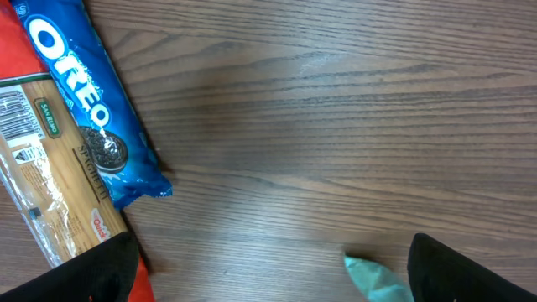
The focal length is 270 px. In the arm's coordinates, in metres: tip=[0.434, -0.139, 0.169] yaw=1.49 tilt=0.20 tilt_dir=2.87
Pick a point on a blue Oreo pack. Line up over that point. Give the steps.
Blue Oreo pack: at (64, 38)
Where the gripper would land: (262, 139)
Error right in the image ≈ -0.152 m
Error up in the image ≈ 0.085 m
Image right, in the arm's axes = (cos(yaw), sin(yaw)) = (cos(1.49), sin(1.49)) = (0.081, 0.997)
Image up, in the arm's axes = (-sin(yaw), cos(yaw)) = (-0.997, 0.081)
Move = error right * image right + error up * image up = -0.152 * (0.081, 0.997) + 0.085 * (-0.997, 0.081) = (-0.097, -0.145) m
New position = tip + move = (0.434, -0.139) + (-0.097, -0.145) = (0.337, -0.284) m
Distance to move = sqrt((-0.097)^2 + (-0.145)^2) = 0.174 m
Lined up before the move (within 0.02 m)? 0.174 >= 0.02, so no
